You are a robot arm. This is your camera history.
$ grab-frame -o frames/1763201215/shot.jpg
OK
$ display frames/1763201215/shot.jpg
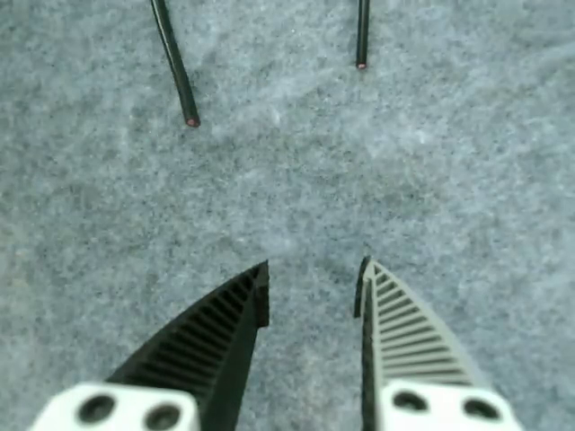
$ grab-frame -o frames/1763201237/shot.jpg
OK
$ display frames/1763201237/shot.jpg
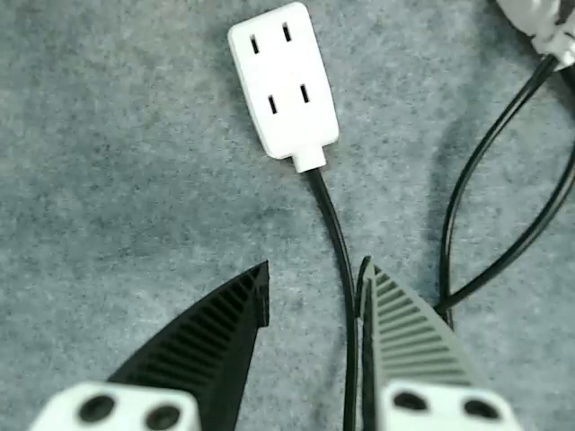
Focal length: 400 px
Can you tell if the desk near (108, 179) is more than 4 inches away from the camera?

Yes

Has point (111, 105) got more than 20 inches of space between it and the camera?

No

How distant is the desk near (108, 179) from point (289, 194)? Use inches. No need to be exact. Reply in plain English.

Straight-line distance, point (289, 194) to the desk near (108, 179): 3 inches.

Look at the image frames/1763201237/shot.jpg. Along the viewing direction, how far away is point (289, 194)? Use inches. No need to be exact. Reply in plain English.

Point (289, 194) appears at a camera distance of 6 inches.

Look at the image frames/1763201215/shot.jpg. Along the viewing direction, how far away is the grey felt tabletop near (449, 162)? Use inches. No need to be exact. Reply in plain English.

The grey felt tabletop near (449, 162) appears at a camera distance of 5 inches.

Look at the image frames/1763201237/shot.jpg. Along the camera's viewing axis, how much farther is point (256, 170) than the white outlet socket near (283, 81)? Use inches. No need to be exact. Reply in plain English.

With the white outlet socket near (283, 81) set to zero depth, point (256, 170) sits at 1 inch.

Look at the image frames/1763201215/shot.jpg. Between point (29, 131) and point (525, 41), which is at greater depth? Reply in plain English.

Between point (29, 131) and point (525, 41), the more distant from the lens is point (29, 131).

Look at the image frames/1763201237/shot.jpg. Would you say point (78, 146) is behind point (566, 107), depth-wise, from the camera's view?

Yes

